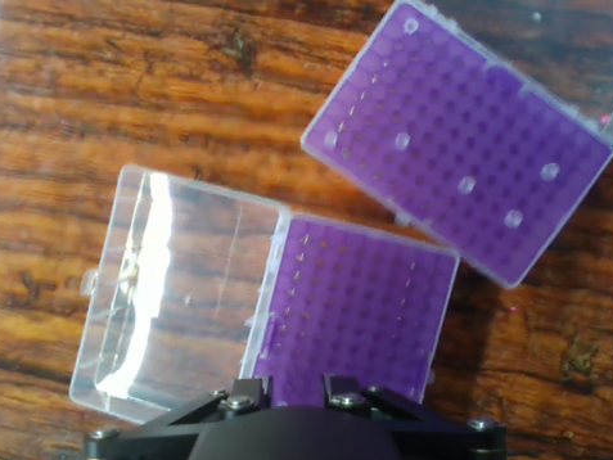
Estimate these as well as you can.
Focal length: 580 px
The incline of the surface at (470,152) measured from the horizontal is 1°.
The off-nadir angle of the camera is 4°.
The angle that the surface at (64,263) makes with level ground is 0°.
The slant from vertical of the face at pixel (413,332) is 90°.
